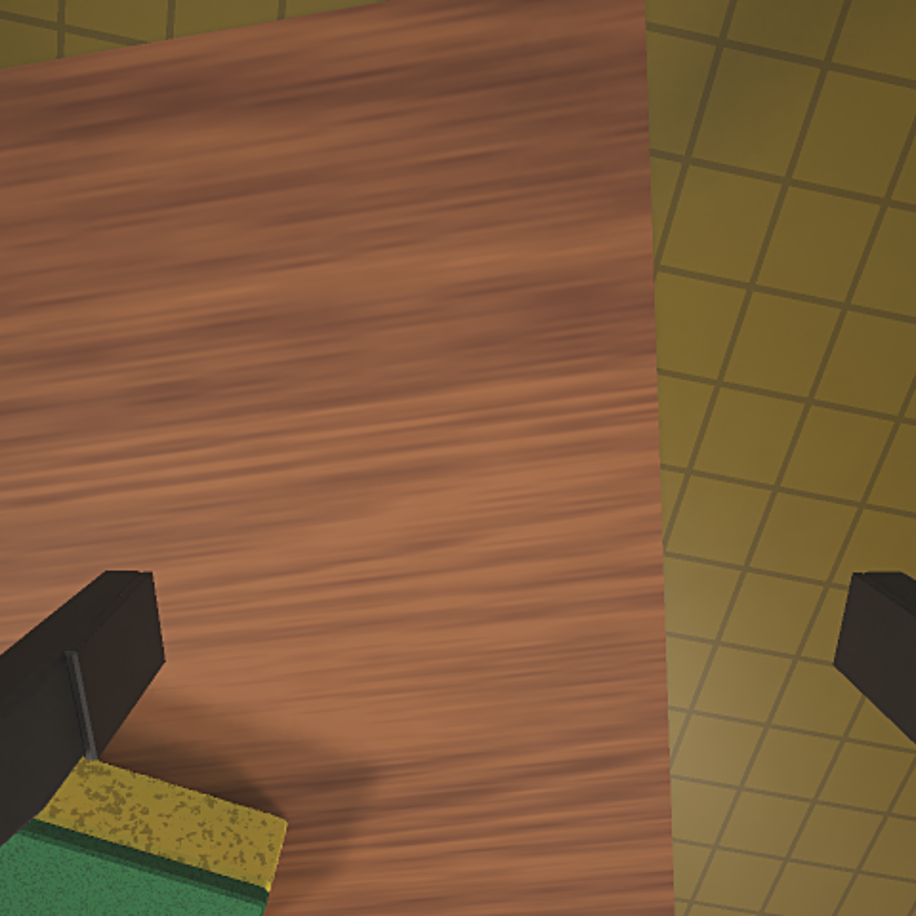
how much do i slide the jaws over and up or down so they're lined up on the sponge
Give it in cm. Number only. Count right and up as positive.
(-10.2, -11.8)
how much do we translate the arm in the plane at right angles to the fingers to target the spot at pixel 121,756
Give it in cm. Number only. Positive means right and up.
(-11.8, -10.9)
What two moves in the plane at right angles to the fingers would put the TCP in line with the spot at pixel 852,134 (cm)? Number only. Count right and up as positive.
(9.6, 8.6)
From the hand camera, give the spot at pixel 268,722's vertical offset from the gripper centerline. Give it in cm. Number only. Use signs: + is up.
-9.4
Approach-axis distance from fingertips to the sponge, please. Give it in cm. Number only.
5.8
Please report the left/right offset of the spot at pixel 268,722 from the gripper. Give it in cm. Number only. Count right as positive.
-6.5
